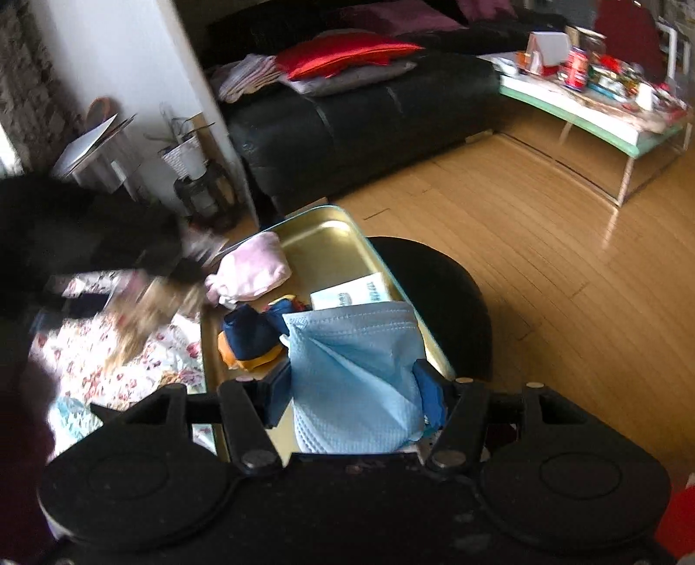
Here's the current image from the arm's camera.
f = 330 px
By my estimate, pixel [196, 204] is 103.2 centimeters from the camera.
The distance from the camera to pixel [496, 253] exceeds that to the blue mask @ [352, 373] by 64.6 centimeters.
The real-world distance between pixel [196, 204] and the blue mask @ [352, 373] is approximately 111.0 centimeters.
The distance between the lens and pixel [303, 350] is 13.6 centimeters.
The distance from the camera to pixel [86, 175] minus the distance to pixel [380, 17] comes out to -85.2 centimeters.
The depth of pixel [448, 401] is 9.8 centimeters.
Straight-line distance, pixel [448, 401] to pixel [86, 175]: 98.1 centimeters.
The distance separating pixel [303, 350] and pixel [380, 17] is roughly 214.3 centimeters.
